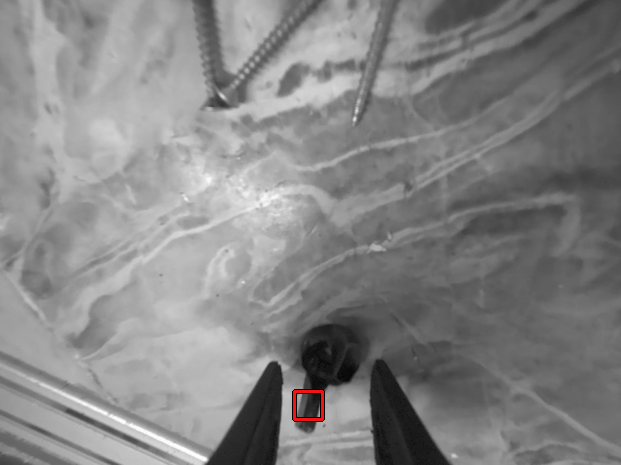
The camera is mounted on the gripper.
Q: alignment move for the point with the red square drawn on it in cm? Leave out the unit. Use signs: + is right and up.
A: -0.6, -0.9
